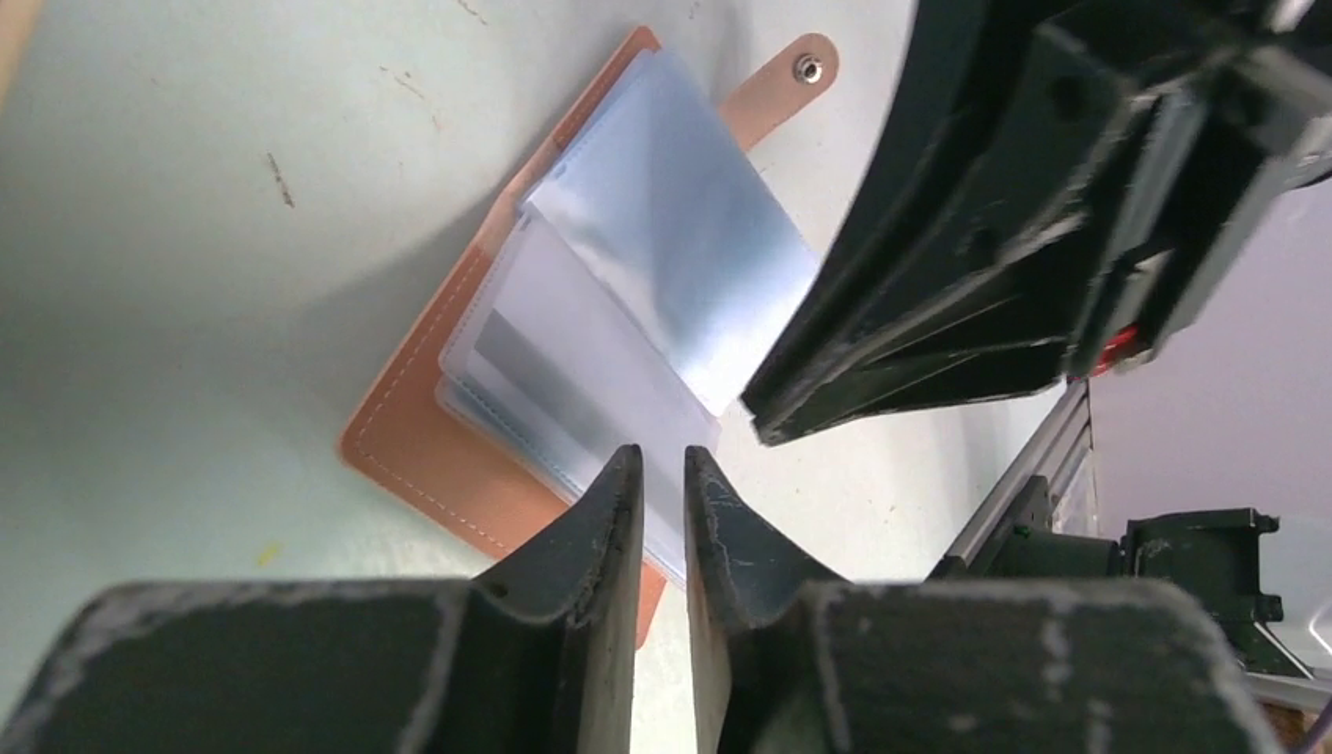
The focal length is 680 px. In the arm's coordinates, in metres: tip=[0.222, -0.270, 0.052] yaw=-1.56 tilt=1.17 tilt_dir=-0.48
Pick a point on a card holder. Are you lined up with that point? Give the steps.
Card holder: at (446, 467)
Spot straight below the gripper: (534, 454)
Error right in the picture ≈ -0.030 m
Error up in the picture ≈ -0.003 m
Picture right, in the arm's axes = (cos(yaw), sin(yaw)) = (cos(-1.56), sin(-1.56)) = (0.011, -1.000)
Picture up, in the arm's axes = (-sin(yaw), cos(yaw)) = (1.000, 0.011)
Move = error right × picture right + error up × picture up = -0.030 × (0.011, -1.000) + (-0.003) × (1.000, 0.011) = (-0.003, 0.030) m
Goal = tip + move = (0.222, -0.270) + (-0.003, 0.030) = (0.219, -0.240) m
Distance to move = √((-0.003)² + 0.030²) = 0.030 m
Lined up (within 0.02 m)? 0.030 ≥ 0.02, so no
